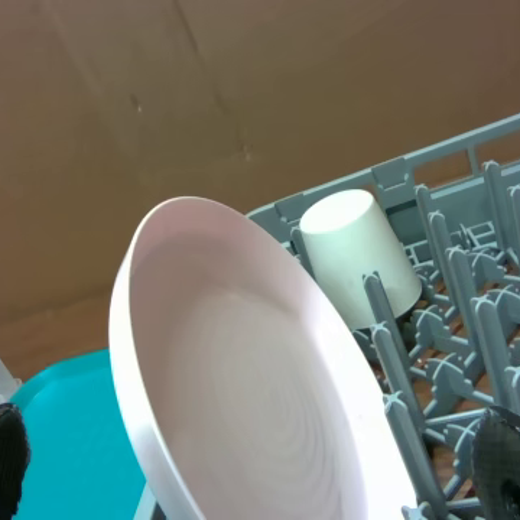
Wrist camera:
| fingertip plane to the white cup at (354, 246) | 22.1 cm. |
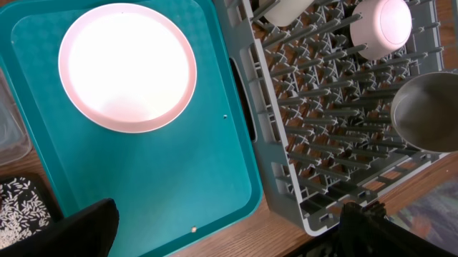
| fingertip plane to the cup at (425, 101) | 28.7 cm. |
